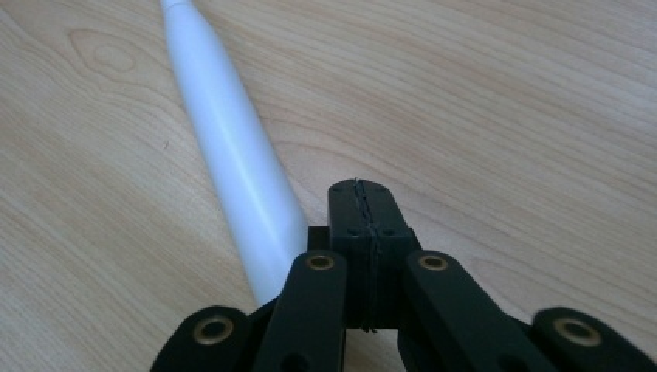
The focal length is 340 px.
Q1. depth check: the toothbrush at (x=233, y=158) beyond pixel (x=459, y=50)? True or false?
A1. False

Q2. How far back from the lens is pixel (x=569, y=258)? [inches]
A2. Its depth is about 4.6 in.

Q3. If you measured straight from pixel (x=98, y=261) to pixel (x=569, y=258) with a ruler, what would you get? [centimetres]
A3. Around 17.1 cm.

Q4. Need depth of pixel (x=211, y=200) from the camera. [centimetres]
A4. Maybe 13.2 cm.

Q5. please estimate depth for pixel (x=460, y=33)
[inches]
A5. It's roughly 6.2 in from the lens.

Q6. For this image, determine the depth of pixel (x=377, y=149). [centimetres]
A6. That's 13.7 cm.

